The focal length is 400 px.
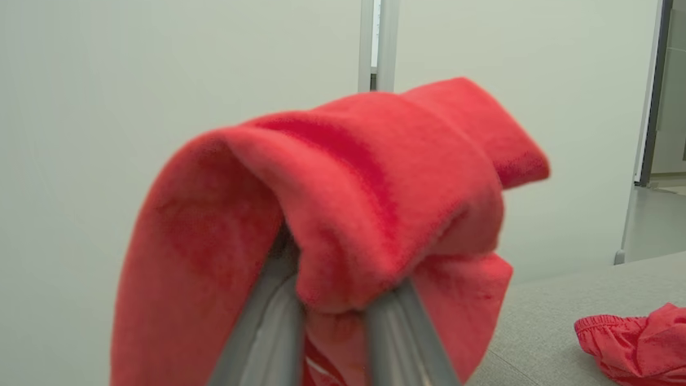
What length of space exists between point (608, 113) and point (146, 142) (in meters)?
1.33

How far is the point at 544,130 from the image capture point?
44.93 inches

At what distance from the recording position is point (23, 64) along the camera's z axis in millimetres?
566

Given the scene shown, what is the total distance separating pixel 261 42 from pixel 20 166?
0.45m

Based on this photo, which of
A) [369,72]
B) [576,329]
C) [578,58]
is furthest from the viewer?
[578,58]

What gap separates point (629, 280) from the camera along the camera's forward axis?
771 millimetres

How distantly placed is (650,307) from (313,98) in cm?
67.9

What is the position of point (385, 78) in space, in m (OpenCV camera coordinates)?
(0.095, -0.254, 0.877)

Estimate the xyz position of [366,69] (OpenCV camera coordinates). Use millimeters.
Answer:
(50, -264, 843)

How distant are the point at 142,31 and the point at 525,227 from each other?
1082mm

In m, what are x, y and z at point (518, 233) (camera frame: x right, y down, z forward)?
(0.500, 0.113, 1.166)

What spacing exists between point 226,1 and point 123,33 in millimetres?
184

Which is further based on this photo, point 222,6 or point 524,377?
point 222,6

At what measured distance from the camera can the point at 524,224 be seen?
1172mm

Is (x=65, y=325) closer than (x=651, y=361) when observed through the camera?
No

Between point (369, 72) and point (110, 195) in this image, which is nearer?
point (110, 195)

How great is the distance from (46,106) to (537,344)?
32.09 inches

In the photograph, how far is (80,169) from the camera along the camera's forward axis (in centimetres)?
63.3

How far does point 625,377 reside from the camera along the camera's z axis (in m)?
0.48

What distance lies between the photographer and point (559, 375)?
51.9 cm

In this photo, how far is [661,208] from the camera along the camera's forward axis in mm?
3277

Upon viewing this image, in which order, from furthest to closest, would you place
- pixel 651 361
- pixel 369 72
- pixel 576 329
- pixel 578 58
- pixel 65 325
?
pixel 578 58 > pixel 369 72 > pixel 65 325 > pixel 576 329 > pixel 651 361

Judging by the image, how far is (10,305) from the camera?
0.62m
